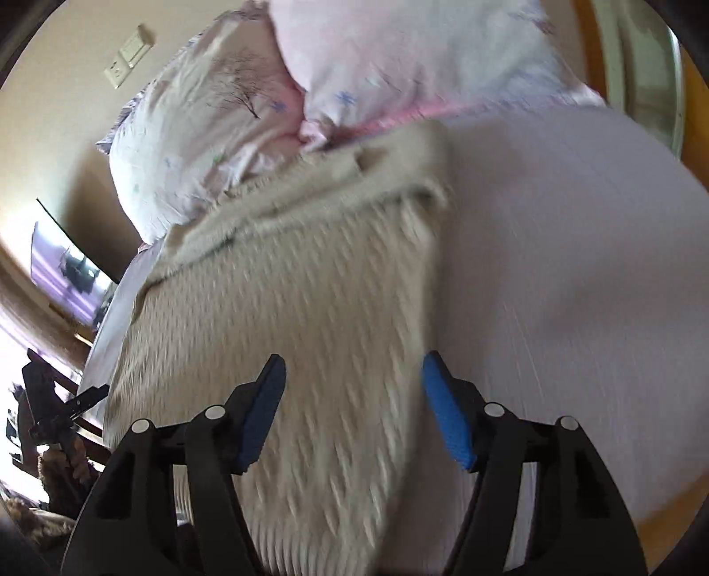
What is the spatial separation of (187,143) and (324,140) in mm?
240

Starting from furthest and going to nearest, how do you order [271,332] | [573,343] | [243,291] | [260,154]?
[260,154] > [243,291] > [271,332] > [573,343]

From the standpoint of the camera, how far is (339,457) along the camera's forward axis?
11.6cm

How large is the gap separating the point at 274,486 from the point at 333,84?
415 mm

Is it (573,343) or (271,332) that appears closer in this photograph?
(573,343)

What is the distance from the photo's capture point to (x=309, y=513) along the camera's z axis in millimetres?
101

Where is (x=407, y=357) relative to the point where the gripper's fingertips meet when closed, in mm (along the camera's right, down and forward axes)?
(26, -2, 3)

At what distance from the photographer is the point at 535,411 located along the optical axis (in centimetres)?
9.1

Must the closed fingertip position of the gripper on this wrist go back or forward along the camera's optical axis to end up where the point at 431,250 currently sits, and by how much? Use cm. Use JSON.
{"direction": "forward", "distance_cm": 3.0}

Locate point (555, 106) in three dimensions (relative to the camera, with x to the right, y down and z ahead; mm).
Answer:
(260, -237, 221)

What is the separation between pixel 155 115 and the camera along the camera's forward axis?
1.030ft

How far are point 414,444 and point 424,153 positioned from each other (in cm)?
23.5

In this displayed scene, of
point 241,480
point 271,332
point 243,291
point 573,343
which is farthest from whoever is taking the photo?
point 243,291

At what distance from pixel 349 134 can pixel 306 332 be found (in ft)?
1.00

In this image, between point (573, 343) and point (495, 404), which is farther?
point (573, 343)

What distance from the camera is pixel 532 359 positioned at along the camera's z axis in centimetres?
10.5

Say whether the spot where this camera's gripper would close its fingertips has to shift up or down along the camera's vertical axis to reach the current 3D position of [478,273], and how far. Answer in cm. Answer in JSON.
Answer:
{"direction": "up", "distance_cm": 4.6}

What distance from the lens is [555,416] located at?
0.277 feet

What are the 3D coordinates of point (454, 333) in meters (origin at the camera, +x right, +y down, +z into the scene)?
(0.051, 0.023, 0.132)

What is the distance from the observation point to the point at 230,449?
0.201 ft

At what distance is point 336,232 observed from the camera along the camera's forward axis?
22.2 centimetres

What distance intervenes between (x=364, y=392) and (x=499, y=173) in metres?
0.19

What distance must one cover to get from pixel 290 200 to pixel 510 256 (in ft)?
0.80

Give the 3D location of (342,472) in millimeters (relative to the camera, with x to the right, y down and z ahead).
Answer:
(-6, 87, 110)

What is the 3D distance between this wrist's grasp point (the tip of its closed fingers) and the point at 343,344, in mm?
27

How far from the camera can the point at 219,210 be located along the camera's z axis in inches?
15.80

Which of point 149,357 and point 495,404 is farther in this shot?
point 149,357
